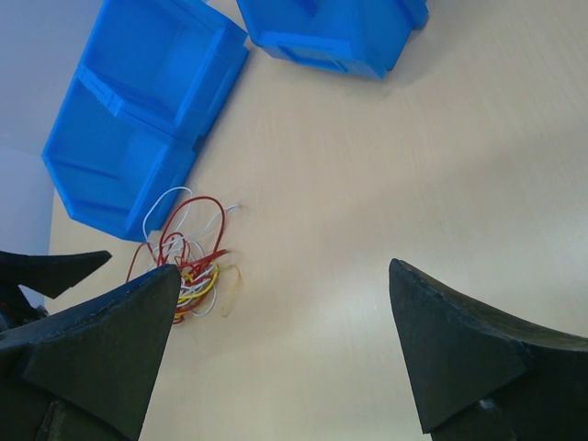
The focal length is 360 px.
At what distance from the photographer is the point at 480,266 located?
25.2 centimetres

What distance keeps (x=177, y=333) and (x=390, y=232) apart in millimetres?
304

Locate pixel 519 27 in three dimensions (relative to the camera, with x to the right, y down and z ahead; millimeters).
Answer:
(164, -144, 263)

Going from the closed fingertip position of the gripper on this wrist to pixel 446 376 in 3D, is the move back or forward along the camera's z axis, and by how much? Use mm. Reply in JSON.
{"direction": "back", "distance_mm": 56}

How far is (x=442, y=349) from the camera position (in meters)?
0.095

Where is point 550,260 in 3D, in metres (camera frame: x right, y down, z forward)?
(0.162, 0.024, 0.228)

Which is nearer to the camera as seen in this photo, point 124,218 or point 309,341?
point 309,341

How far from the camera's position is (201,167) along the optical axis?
48.3 cm

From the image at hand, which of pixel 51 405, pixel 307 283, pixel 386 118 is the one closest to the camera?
pixel 51 405

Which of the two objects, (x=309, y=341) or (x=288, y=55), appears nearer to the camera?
(x=309, y=341)

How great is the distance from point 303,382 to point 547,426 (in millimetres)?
291

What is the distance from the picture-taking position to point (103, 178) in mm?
582

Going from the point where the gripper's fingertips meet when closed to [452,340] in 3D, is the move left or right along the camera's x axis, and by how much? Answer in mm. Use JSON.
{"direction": "right", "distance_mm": 44}

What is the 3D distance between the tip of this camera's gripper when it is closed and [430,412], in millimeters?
73

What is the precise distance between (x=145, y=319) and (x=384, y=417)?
23.1 centimetres

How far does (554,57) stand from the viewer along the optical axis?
0.807 ft

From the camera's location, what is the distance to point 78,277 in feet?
1.348

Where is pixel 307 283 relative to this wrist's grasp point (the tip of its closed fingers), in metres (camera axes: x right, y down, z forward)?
(0.016, 0.038, 0.194)

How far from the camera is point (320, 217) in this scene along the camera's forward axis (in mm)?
347

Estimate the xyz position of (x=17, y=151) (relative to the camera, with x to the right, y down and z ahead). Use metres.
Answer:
(-0.659, -0.170, 0.850)

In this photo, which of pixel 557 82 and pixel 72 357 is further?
pixel 557 82

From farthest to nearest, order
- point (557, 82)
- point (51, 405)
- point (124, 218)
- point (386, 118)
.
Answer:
point (124, 218), point (386, 118), point (557, 82), point (51, 405)

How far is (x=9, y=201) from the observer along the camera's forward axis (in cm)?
80.5

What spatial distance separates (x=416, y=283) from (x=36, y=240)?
0.948m

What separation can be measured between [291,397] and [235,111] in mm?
335

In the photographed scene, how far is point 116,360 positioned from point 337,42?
28.6 cm

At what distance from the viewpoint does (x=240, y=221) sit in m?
0.416
